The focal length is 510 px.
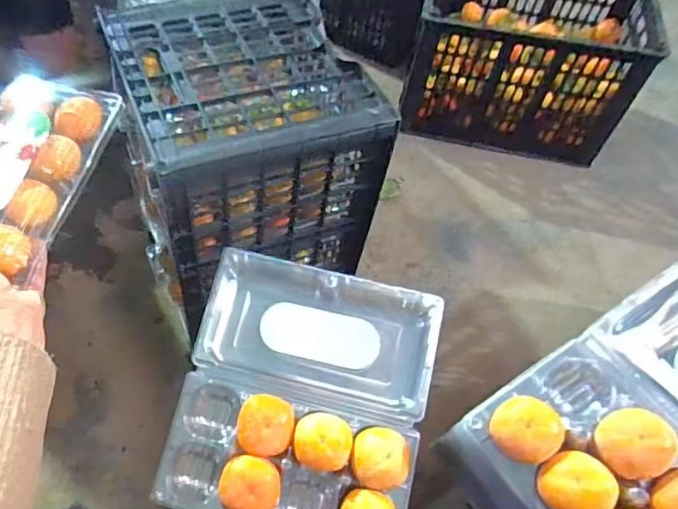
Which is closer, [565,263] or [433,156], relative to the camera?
[565,263]

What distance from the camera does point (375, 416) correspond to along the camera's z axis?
1.839ft

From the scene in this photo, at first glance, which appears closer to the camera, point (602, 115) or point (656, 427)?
point (656, 427)

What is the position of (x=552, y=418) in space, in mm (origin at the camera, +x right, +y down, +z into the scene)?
(189, 150, 480)

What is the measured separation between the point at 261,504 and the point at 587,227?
103.4 cm

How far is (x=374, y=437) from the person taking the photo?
1.703ft

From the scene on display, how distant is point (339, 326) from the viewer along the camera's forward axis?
608 mm

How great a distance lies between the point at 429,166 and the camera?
1365mm

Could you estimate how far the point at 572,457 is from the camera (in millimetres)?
463

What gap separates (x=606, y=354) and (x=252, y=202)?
0.419 m

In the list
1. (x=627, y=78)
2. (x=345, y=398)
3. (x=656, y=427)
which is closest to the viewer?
(x=656, y=427)

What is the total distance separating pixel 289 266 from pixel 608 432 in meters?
0.355

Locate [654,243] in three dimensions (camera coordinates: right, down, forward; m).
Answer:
(0.710, -0.016, 1.296)

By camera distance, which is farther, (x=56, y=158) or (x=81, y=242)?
(x=81, y=242)

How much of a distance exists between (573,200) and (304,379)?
0.941m

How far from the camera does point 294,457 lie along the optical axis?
1.689 ft

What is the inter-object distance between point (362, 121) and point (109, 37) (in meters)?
0.361

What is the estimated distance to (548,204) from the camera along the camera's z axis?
1289 millimetres

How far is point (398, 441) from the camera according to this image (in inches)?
20.36

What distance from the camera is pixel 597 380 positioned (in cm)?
51.8

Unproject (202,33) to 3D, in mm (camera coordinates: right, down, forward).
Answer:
(-188, -295, 713)

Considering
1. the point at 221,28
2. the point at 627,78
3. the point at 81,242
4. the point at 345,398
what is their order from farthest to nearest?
the point at 627,78 → the point at 81,242 → the point at 221,28 → the point at 345,398

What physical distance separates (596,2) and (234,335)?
1.275 metres
